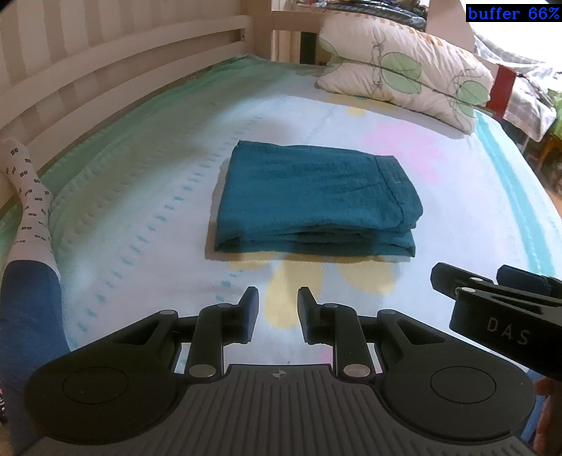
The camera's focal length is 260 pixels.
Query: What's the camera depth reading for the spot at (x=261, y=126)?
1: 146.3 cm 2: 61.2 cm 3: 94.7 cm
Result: 2: 61.2 cm
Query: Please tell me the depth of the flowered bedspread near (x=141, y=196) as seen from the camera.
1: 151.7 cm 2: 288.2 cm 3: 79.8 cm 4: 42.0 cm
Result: 4: 42.0 cm
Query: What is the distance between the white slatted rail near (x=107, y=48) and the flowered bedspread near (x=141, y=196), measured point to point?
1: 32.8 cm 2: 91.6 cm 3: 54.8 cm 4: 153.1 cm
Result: 3: 54.8 cm
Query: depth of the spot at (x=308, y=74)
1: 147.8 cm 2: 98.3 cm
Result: 2: 98.3 cm
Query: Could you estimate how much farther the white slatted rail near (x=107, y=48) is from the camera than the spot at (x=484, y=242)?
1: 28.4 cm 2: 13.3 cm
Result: 2: 13.3 cm
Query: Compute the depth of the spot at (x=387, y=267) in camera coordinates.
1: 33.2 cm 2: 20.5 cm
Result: 1: 33.2 cm
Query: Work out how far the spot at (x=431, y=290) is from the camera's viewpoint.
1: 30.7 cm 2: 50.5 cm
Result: 1: 30.7 cm
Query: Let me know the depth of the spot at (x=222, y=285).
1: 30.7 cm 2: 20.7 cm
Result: 1: 30.7 cm
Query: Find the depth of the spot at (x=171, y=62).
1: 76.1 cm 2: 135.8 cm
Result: 1: 76.1 cm
